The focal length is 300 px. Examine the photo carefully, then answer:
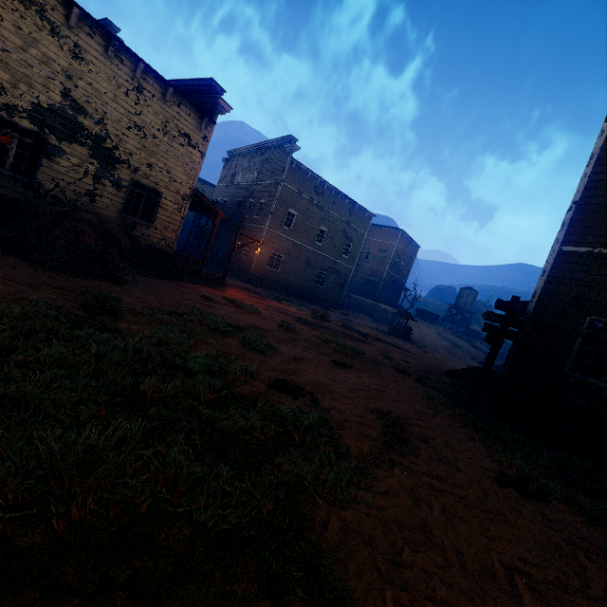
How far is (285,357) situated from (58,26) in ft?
37.8

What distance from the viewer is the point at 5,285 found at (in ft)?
17.9

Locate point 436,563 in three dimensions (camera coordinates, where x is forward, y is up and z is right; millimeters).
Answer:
(2471, -2119, 1085)

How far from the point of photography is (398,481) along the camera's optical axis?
346 centimetres

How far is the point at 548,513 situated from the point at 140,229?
47.3 ft

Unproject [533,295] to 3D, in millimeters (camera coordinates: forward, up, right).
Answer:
(8562, 227, 6489)

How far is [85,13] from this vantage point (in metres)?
8.97

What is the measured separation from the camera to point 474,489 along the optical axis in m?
3.87

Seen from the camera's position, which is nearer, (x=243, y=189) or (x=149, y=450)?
(x=149, y=450)

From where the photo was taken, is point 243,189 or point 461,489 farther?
point 243,189

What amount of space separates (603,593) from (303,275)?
1083 inches

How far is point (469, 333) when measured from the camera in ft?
150

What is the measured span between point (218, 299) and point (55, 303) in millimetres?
6932

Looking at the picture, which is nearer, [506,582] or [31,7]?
[506,582]

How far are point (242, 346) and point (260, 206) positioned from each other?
75.5 feet

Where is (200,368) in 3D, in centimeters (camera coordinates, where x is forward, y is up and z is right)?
(432, -92, -146)

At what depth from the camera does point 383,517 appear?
110 inches

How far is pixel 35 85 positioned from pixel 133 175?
135 inches

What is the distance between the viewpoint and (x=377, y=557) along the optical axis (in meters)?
2.32

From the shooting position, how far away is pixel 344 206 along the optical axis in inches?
1194

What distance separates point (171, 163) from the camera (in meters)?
12.8

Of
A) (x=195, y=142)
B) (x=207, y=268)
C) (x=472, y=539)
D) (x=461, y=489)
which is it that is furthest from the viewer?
(x=207, y=268)

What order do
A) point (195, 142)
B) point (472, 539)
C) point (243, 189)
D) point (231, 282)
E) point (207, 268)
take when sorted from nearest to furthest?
point (472, 539) < point (195, 142) < point (231, 282) < point (207, 268) < point (243, 189)
